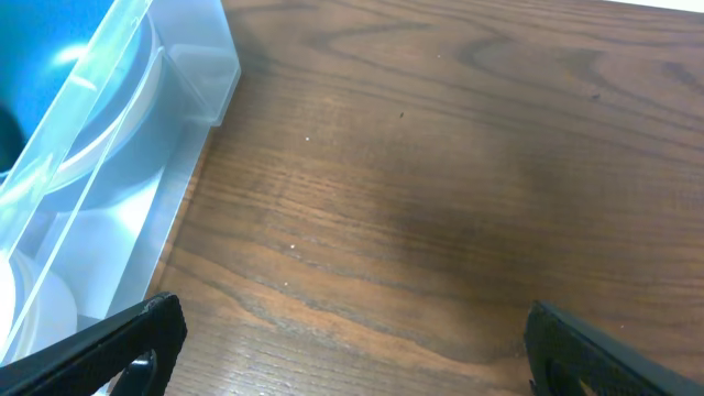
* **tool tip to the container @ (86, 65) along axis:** 97 millimeters
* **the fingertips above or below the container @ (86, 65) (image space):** below
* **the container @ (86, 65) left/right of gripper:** left
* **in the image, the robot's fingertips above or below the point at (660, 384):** above
